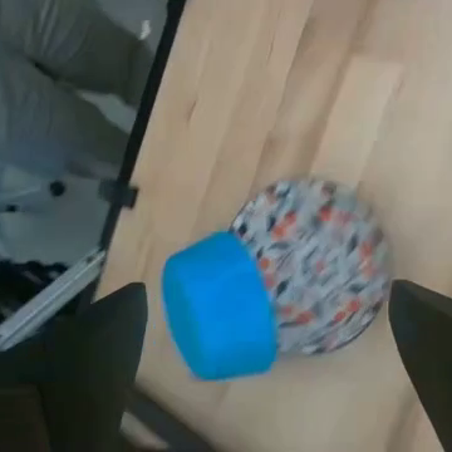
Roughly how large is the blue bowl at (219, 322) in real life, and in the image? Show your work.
True span ~ 10.0 cm
Edges: (204, 239), (232, 377)
Span in pixels = sqrt((232 - 204)**2 + (377 - 239)**2) = 141 px
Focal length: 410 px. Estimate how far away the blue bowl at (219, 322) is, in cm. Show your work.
Distance = focal length * true span / span in pixels = 410 * 10.0 / 141 = 29.1 cm
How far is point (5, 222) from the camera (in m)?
2.09
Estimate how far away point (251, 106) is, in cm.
37.7
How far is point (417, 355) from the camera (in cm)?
9.3
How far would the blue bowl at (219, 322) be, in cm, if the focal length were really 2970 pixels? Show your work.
Distance = focal length * true span / span in pixels = 2970 * 10.0 / 141 = 210.6 cm
